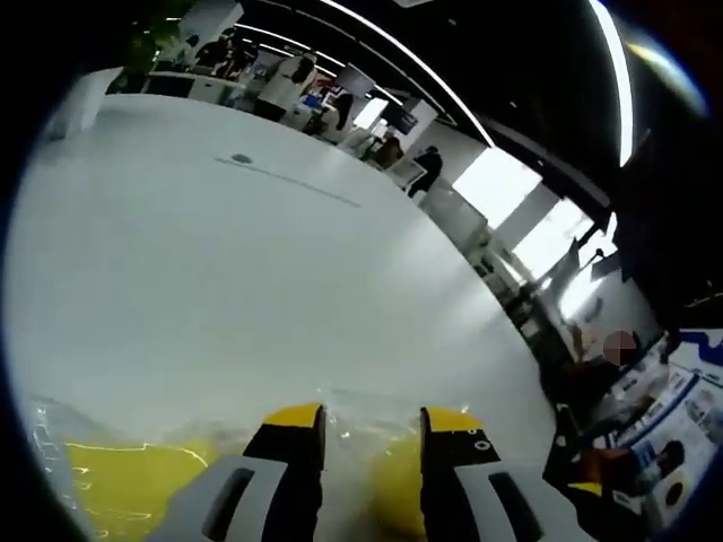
Which is closer: point column 497, row 177, point column 347, row 448?
=> point column 347, row 448
From where the camera sits, does point column 367, row 120 lie nearer than point column 340, row 157?
=> no
Given 8.2 in, is point column 216, row 262 nearer the camera than that?
=> yes
What's the depth of point column 268, row 198 in this frame, in inches? Round it. Leave out the unit.
=> 11
Could you estimate how far point column 368, row 383 is from the camera, in inches? Round it. Leave out the unit.
=> 7
